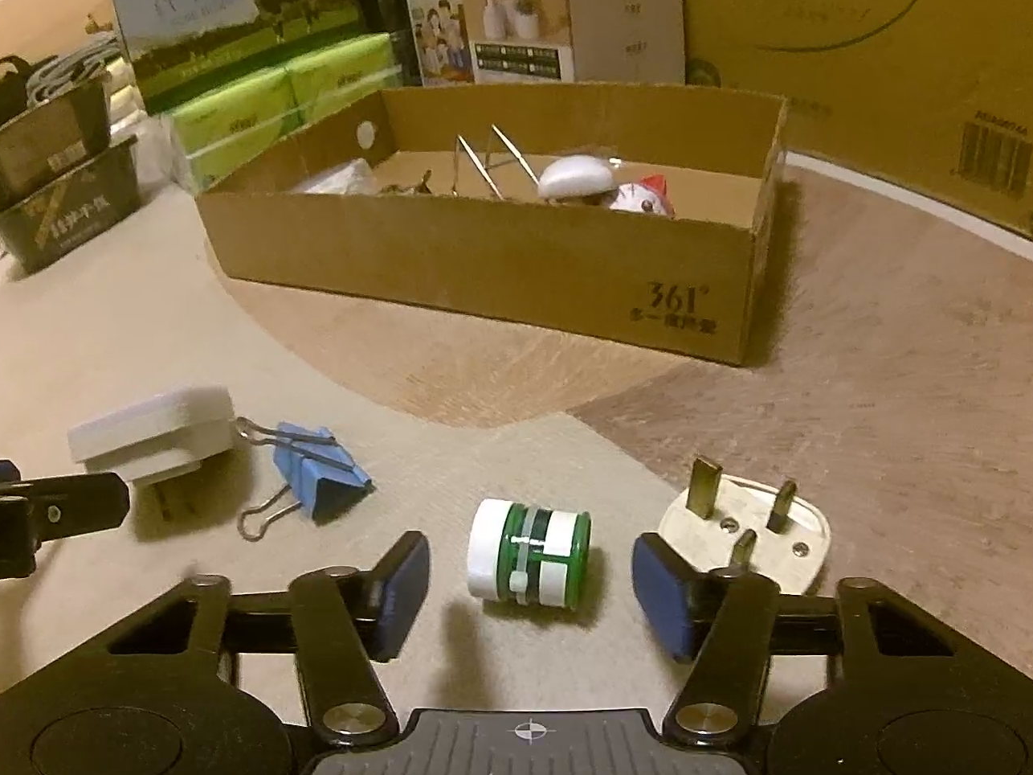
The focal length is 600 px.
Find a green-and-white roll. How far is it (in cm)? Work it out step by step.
Pixel: (528, 554)
Edge pixels: (469, 546), (586, 562)
Span in pixels = sqrt((586 - 469)^2 + (562 - 546)^2) = 118 px
Actual span ≈ 3.4 cm
Distance = focal length * actual span / span in pixels = 600 * 3.4 / 118 = 17.3 cm
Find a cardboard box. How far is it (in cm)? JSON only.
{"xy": [653, 281], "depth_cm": 24.2}
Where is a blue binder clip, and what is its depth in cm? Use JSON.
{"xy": [323, 477], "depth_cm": 20.8}
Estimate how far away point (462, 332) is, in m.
0.29
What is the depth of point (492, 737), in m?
0.06
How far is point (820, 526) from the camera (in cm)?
16.9
